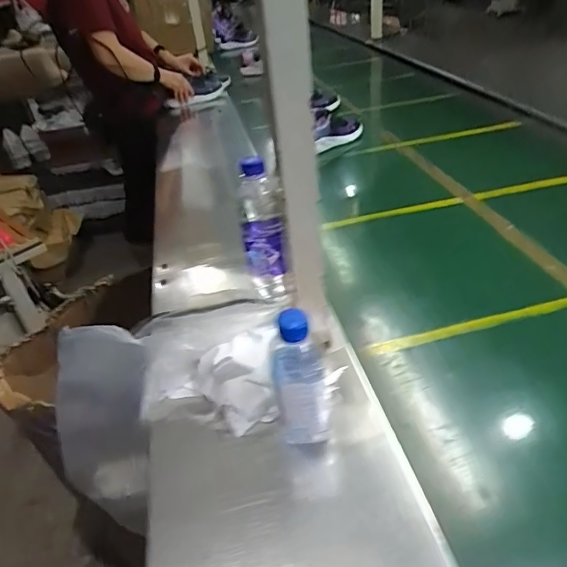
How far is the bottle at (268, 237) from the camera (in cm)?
68.4
